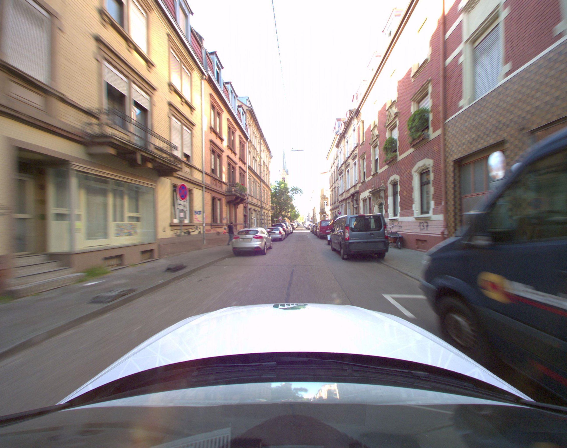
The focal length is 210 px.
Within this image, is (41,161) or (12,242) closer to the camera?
(12,242)

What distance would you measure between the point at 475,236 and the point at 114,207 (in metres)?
10.3

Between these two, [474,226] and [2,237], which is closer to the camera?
[474,226]

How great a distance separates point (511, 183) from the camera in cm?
183

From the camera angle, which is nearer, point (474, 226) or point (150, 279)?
point (474, 226)

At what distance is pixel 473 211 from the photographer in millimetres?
2143

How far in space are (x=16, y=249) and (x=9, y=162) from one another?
185cm

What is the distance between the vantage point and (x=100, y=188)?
7.43 metres

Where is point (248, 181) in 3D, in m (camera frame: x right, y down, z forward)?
(-4.78, -5.05, 26.17)

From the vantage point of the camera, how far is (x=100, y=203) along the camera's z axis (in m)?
7.51

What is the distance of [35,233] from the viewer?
18.7 feet

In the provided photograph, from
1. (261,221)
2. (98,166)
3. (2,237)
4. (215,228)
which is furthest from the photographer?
(261,221)

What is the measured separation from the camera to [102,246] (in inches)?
289

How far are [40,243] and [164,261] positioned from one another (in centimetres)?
349

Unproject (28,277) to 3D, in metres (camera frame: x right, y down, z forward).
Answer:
(-5.96, 1.25, 4.87)

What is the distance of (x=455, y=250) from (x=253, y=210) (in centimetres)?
2714

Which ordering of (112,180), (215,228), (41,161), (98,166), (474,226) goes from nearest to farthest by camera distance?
(474,226)
(41,161)
(98,166)
(112,180)
(215,228)

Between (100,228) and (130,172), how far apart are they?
219 cm

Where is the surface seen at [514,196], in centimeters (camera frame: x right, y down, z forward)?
(192, -22, 179)

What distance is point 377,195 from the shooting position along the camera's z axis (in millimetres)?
15874

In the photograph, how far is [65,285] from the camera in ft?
17.6

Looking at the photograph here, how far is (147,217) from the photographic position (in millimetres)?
9148

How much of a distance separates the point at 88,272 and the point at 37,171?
3.04 metres
